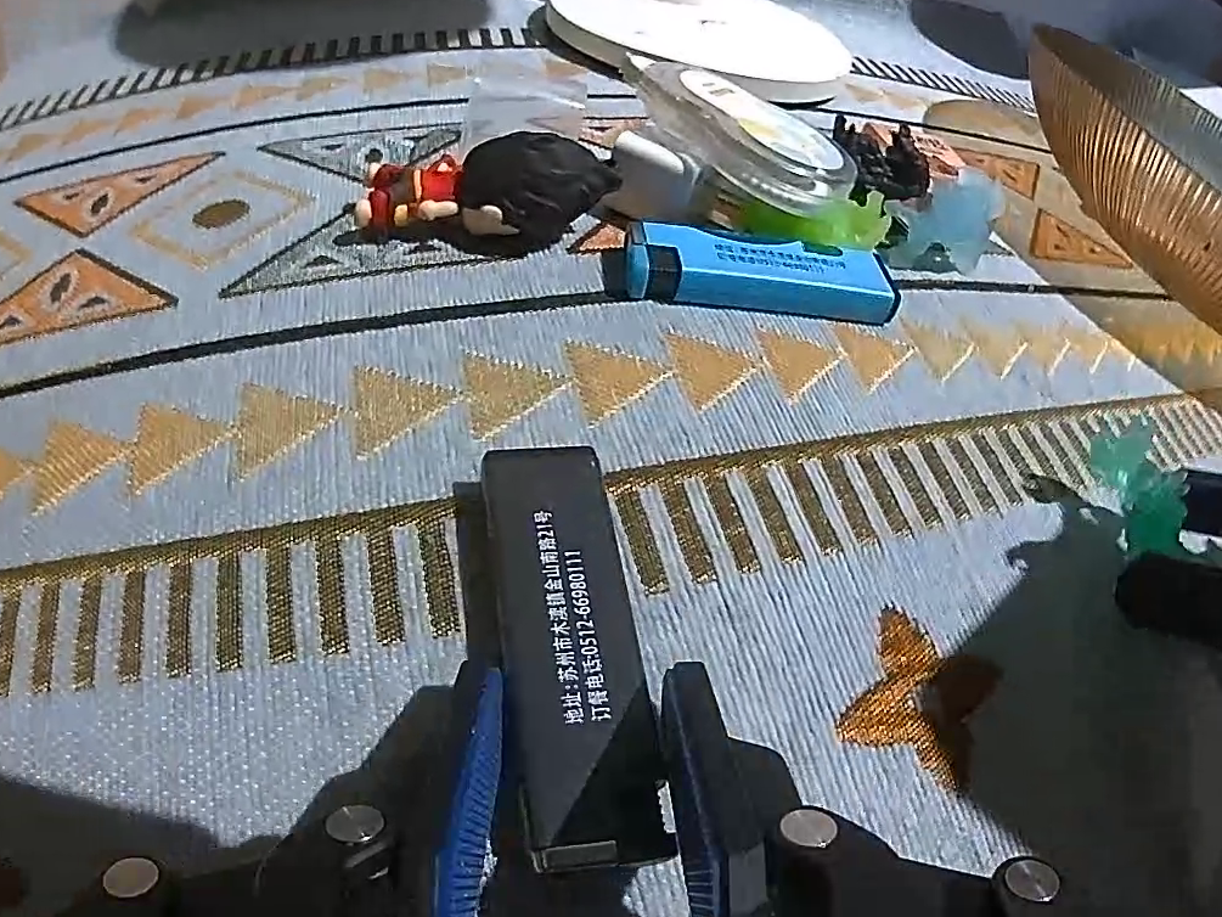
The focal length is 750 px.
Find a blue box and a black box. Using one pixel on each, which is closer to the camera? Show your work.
Blue box: pixel (762, 271), depth ≈ 19.6 cm
Black box: pixel (562, 603), depth ≈ 13.0 cm
Comparison: 13.0 < 19.6
Closer: black box
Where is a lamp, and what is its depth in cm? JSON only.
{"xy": [693, 21], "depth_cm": 31.4}
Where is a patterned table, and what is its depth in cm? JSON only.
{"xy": [97, 436], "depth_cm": 15.2}
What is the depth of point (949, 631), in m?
0.149
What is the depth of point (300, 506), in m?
0.148
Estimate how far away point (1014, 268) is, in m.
0.249
